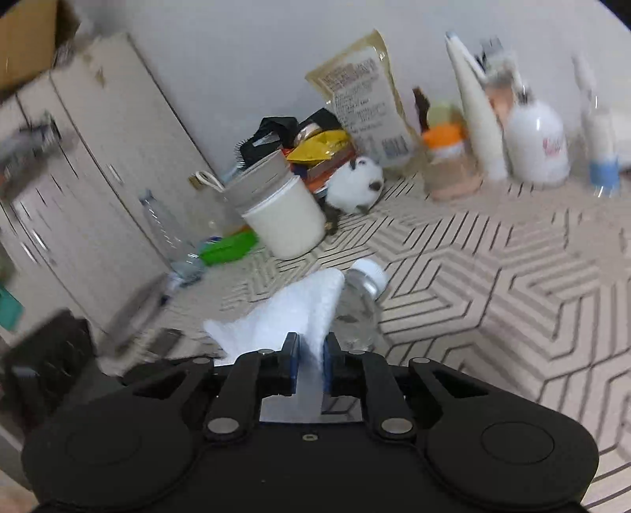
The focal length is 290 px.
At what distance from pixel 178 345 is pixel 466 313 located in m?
0.362

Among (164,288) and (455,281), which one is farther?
(164,288)

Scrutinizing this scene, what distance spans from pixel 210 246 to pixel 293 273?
306 millimetres

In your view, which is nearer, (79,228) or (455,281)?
(455,281)

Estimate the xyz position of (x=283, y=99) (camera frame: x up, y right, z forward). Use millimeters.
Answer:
(455, -66, 661)

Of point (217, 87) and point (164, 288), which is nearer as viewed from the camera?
point (164, 288)

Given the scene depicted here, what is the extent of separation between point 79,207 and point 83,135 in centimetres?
26.9

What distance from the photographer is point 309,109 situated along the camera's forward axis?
0.641m

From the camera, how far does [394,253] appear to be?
0.936 feet

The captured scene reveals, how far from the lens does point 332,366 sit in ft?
0.324

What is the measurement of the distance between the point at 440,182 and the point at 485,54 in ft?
0.628

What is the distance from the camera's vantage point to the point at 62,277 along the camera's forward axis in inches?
29.57

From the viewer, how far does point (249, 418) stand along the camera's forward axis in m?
0.060

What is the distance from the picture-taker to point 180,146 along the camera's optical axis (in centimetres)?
100.2

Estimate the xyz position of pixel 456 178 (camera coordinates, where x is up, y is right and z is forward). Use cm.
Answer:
(10.9, 16.7, 29.1)

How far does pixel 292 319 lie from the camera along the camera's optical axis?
14.8 cm

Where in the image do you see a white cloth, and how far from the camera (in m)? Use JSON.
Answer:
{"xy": [294, 316], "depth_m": 0.149}

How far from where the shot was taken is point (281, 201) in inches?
13.91
